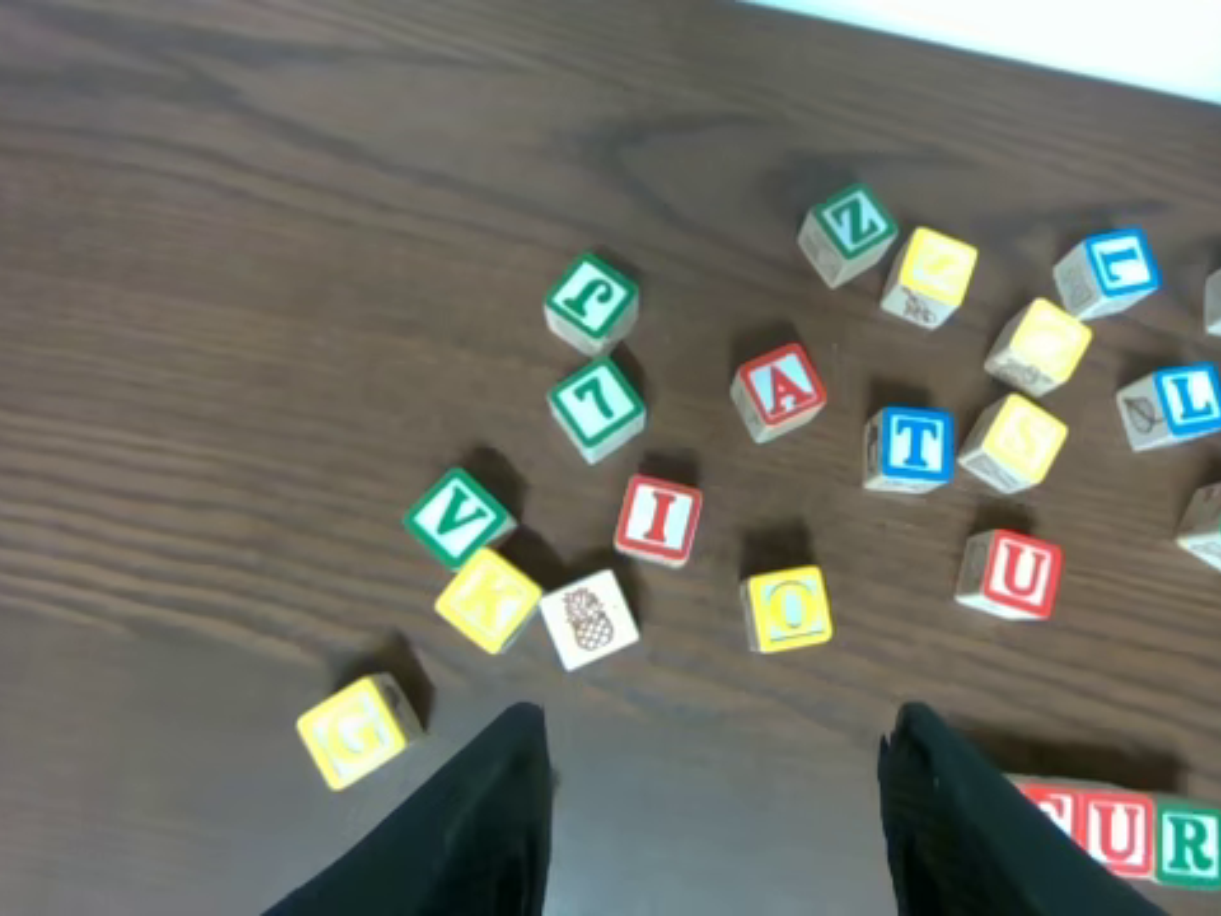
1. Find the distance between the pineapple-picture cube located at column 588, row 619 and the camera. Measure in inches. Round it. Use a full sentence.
The distance between the lens and the pineapple-picture cube located at column 588, row 619 is 13in.
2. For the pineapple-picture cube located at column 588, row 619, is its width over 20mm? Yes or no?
Yes
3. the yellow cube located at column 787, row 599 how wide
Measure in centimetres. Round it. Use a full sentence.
For the yellow cube located at column 787, row 599, the width is 3cm.
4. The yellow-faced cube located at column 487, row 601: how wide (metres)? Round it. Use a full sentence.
The yellow-faced cube located at column 487, row 601 has a width of 0.03m.
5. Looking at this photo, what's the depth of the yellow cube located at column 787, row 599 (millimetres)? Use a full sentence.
In this image, the depth of the yellow cube located at column 787, row 599 is roughly 329mm.
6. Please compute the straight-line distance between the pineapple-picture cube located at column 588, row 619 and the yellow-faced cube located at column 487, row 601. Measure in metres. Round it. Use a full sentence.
Measured point to point, the pineapple-picture cube located at column 588, row 619 and the yellow-faced cube located at column 487, row 601 are 0.04m apart.
